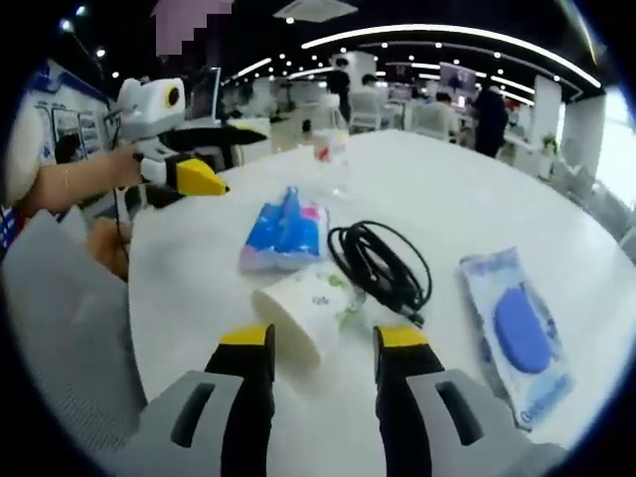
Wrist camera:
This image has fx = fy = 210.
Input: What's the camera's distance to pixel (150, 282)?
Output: It's roughly 21.1 centimetres from the lens.
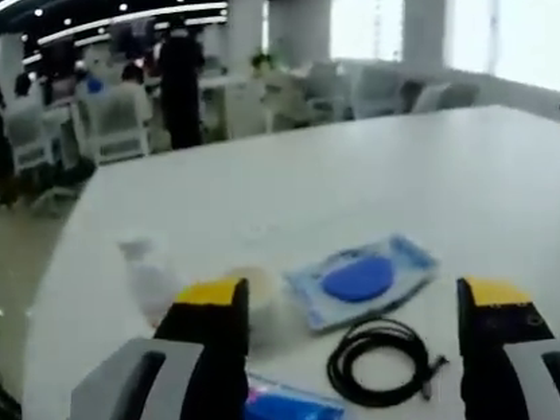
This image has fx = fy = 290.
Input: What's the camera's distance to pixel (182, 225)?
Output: It's roughly 56.6 centimetres from the lens.
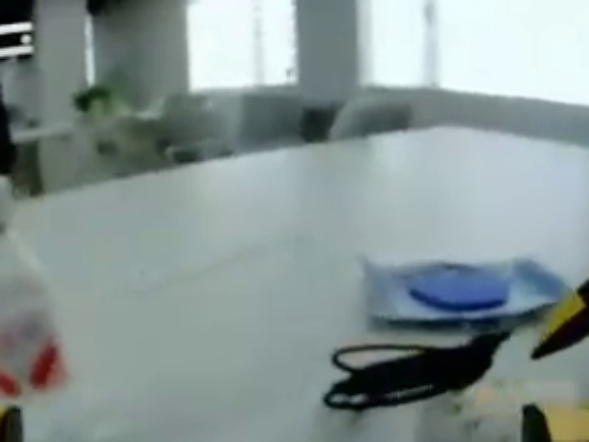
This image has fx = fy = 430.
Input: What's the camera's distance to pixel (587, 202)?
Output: It's roughly 73.7 centimetres from the lens.
